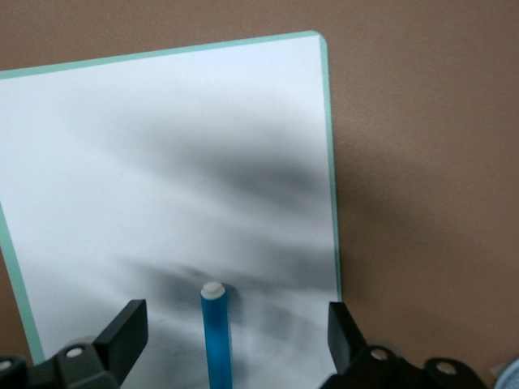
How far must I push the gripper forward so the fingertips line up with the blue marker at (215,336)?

roughly 3.1cm

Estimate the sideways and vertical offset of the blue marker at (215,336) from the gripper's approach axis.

left by 1.8cm, then down by 3.4cm

